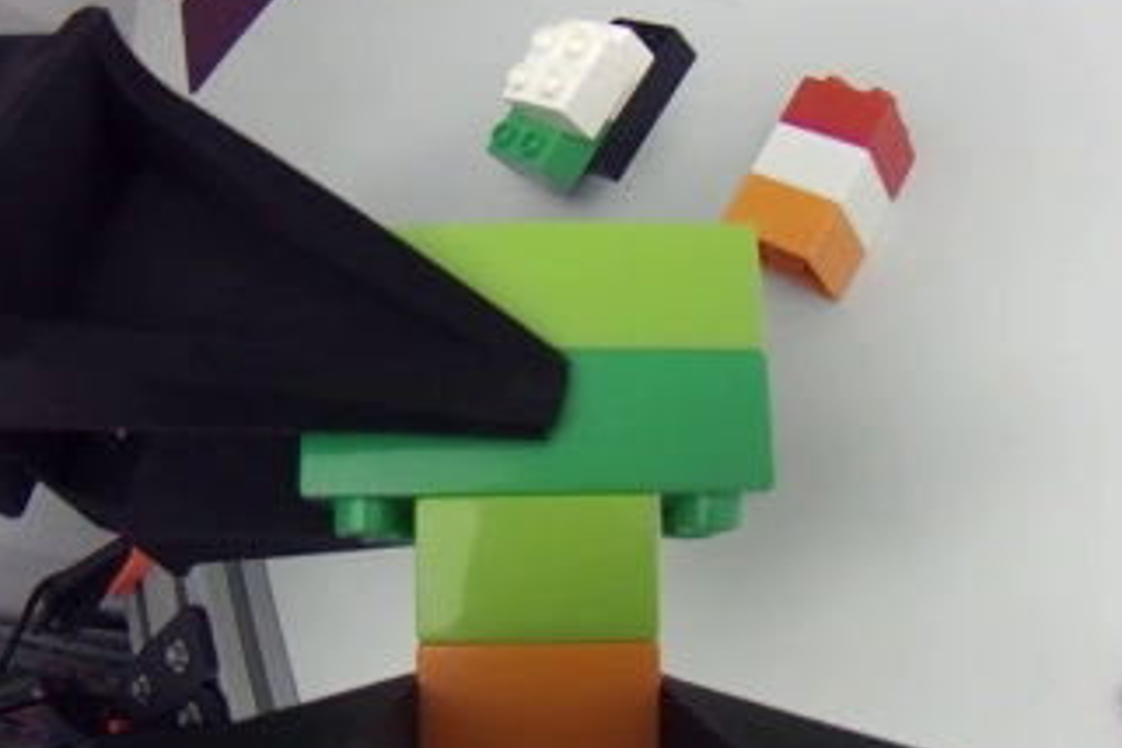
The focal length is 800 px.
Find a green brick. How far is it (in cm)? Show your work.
Location: (536, 564)
Opposite edges: (417, 569), (655, 569)
Apparent size = 655 - 417 = 238 px
Real size: about 3.0 cm
Distance from the camera = focal length * real size / apparent size = 800 * 3.0 / 238 = 10.1 cm
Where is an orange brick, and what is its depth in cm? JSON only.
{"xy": [536, 711], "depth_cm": 10.0}
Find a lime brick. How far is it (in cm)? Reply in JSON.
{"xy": [616, 284], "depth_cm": 10.4}
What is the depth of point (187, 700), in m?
0.303
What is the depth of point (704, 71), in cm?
27.0
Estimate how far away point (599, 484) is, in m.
0.101
